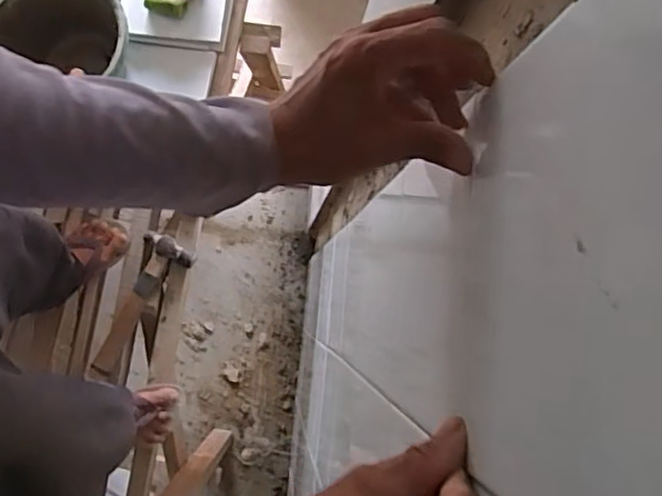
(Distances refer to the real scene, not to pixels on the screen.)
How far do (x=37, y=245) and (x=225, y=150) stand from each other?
1.755 feet

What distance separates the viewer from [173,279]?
1.219 meters

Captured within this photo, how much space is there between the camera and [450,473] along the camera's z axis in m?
0.314

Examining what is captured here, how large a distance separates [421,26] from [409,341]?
5.792 ft

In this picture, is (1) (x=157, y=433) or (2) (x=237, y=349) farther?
(2) (x=237, y=349)

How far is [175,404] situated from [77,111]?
0.965 metres

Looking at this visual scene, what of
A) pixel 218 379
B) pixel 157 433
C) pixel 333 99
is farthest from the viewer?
pixel 218 379

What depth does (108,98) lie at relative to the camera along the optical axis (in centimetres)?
31.9

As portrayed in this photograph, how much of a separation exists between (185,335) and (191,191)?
1.704 m

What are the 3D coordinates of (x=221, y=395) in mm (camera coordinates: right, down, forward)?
(-343, 454, 1978)

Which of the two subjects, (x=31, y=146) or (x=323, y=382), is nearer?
(x=31, y=146)

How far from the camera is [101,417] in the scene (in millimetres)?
819

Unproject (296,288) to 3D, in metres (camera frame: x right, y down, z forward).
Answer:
(-0.113, 0.123, 2.012)

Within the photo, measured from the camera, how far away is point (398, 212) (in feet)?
6.685

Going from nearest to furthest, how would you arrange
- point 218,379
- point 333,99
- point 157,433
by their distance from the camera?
point 333,99 → point 157,433 → point 218,379

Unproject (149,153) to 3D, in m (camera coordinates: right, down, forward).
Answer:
(-0.097, -0.050, 0.322)

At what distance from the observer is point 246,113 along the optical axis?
1.148ft

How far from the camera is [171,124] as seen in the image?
1.056 ft

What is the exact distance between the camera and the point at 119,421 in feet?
2.802

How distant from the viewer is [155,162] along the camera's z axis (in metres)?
0.328

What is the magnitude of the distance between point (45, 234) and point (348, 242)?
130.8 centimetres

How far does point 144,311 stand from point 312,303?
88.9 cm
